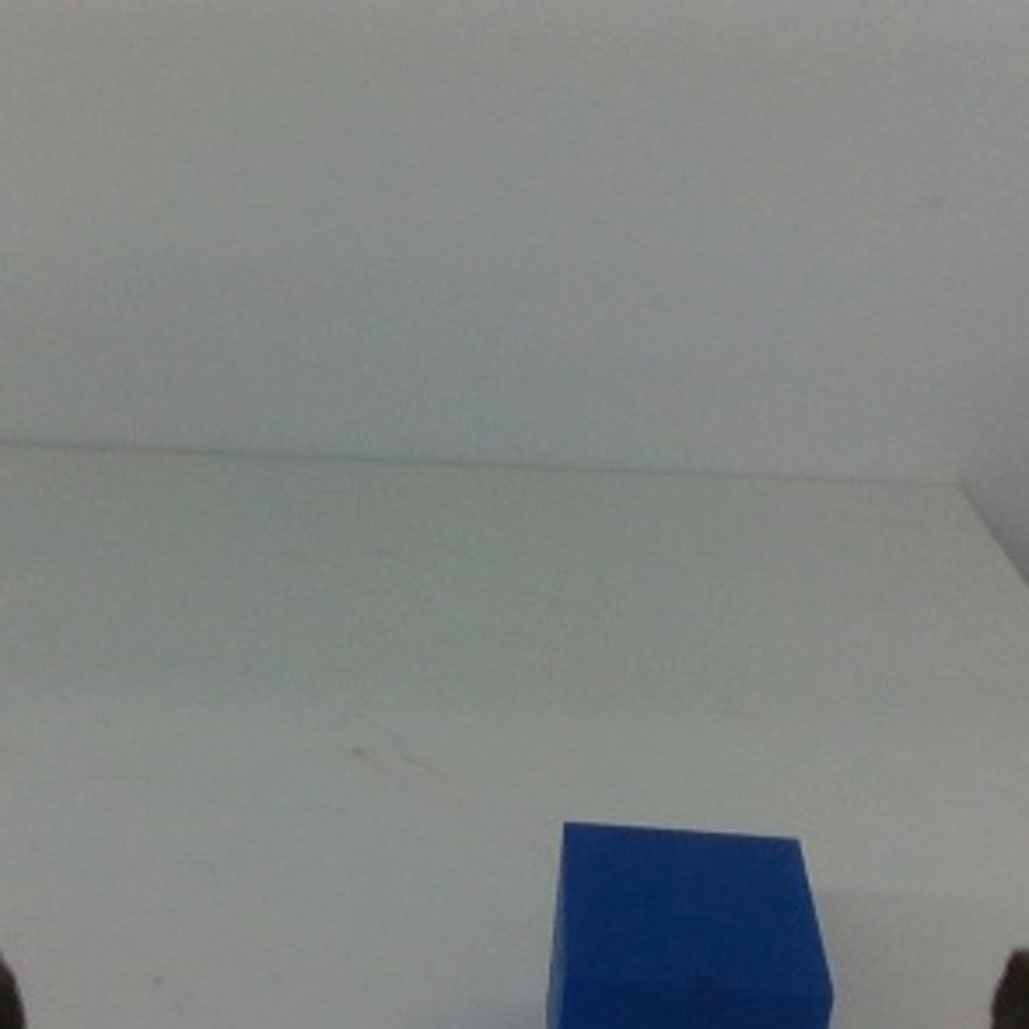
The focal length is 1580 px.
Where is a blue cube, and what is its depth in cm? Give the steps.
Pixel: (687, 999)
Edge pixels: (552, 993), (831, 1016)
Apparent size = √((831 − 552)² + (1016 − 993)²) = 280 px
True size ≈ 5.0 cm
Depth = focal length × true size ÷ apparent size = 1580 × 5.0 ÷ 280 = 28.2 cm
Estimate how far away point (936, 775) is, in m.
0.449
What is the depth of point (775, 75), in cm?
57.9
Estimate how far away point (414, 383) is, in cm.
63.5
